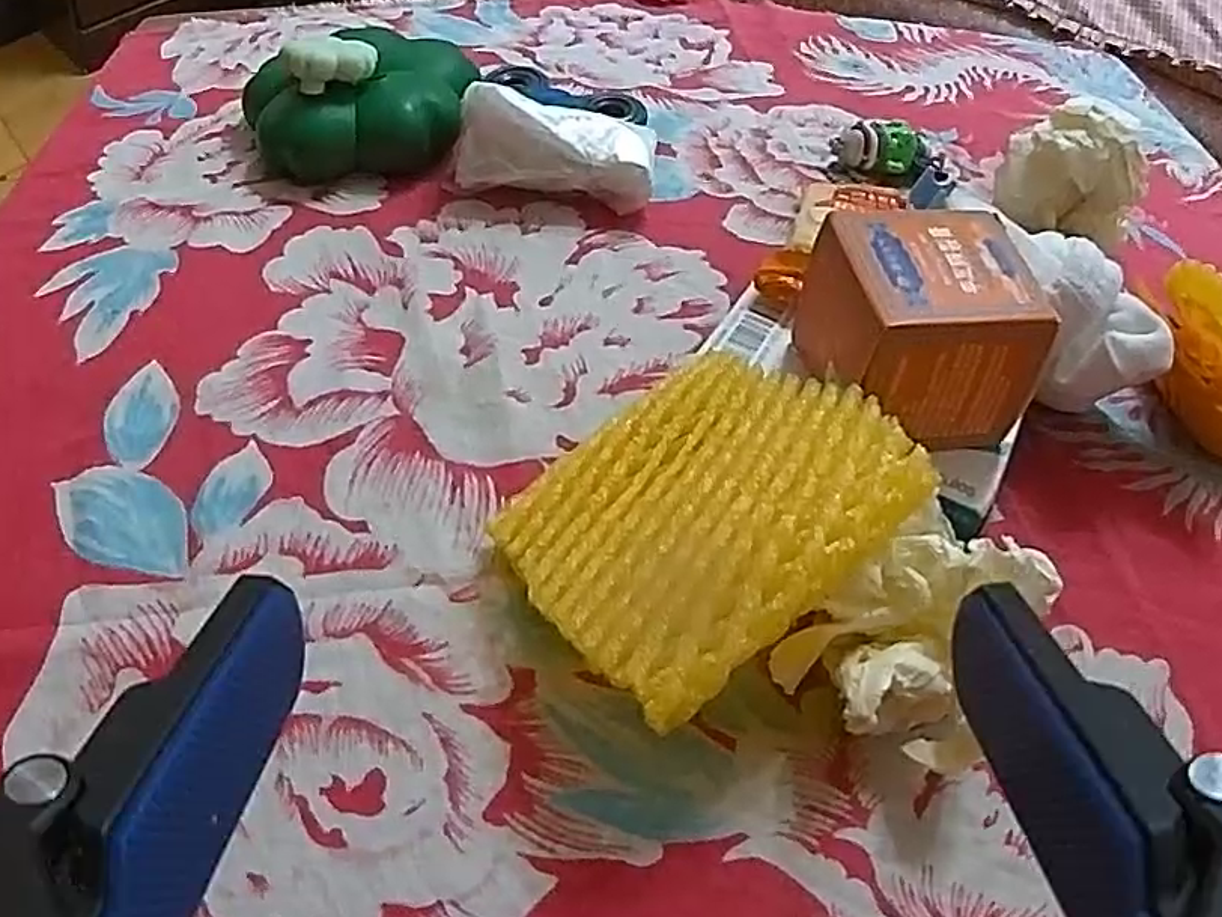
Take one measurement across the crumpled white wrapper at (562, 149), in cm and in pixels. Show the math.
Actual size ≈ 6.8 cm
Edge pixels: (458, 135), (653, 162)
Size in the image = sqrt((653 - 458)^2 + (162 - 135)^2) = 197 px
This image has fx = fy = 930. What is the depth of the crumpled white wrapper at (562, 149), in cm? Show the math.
Distance from the camera = focal length * actual size / size in the image = 930 * 6.8 / 197 = 32.1 cm
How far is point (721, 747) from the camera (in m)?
0.188
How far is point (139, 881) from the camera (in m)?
0.063
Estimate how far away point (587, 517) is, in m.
0.196
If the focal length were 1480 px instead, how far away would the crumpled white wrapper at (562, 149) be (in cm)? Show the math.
Distance from the camera = focal length * actual size / size in the image = 1480 * 6.8 / 197 = 51.1 cm
